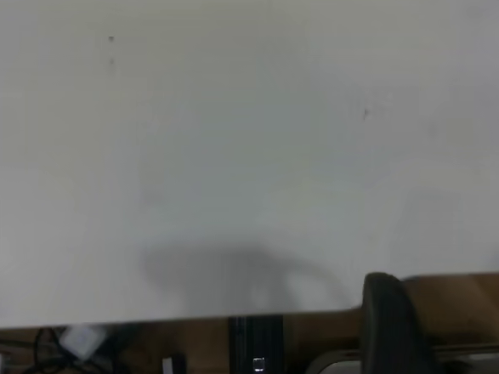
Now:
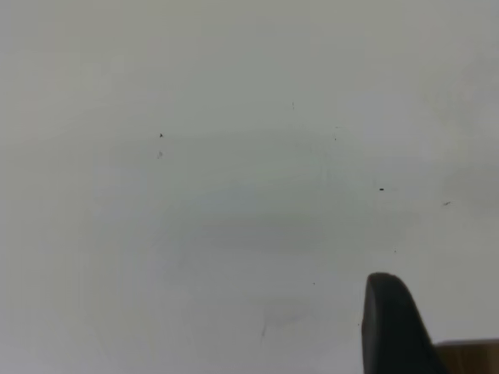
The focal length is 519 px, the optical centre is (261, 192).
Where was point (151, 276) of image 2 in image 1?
[112, 211]
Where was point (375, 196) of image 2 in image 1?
[356, 123]
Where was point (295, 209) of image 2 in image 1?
[268, 137]
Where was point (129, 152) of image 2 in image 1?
[74, 60]
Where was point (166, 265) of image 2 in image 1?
[127, 199]
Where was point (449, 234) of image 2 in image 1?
[430, 167]
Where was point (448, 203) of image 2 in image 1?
[434, 132]
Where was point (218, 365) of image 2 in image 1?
[187, 303]
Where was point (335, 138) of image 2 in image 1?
[316, 49]
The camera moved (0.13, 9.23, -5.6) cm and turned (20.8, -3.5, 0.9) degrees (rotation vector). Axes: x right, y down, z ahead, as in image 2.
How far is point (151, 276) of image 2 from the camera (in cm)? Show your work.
Same point in image 1: (112, 211)
Lens distortion: small
With the camera's turn undone = (112, 211) rotated by (-20.8, 3.5, -0.9) degrees = (137, 412)
Parallax in y = 412 - 276 = 136 px
Pixels from centre = 412 - 192 = 220 px
Depth = (focal length * move down - pixels from centre * move ahead) / parallax = (519 * 9.23 - 220 * (-5.6)) / 136 = (4790.37 - (-1232)) / 136 = 6022.37 / 136 = 44.3 cm
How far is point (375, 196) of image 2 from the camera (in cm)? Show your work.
Same point in image 1: (356, 123)
Lens distortion: small
With the camera's turn undone = (356, 123) rotated by (-20.8, 3.5, -0.9) degrees = (392, 313)
Parallax in y = 313 - 196 = 117 px
Pixels from centre = 313 - 192 = 121 px
Depth = (focal length * move down - pixels from centre * move ahead) / parallax = (519 * 9.23 - 121 * (-5.6)) / 117 = (4790.37 - (-677.6)) / 117 = 5467.97 / 117 = 46.7 cm
